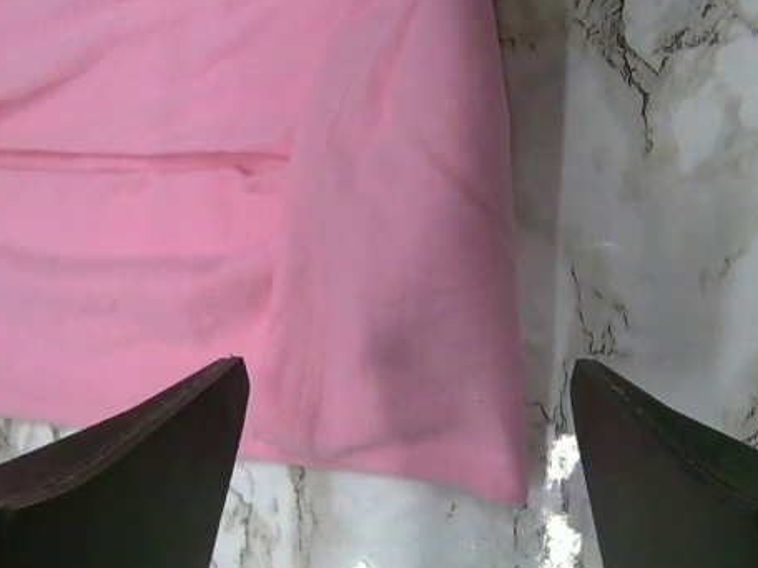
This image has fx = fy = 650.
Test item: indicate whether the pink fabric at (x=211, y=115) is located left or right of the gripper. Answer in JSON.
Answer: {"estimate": "left"}
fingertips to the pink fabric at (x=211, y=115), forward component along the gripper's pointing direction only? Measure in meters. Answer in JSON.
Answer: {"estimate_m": 0.135}
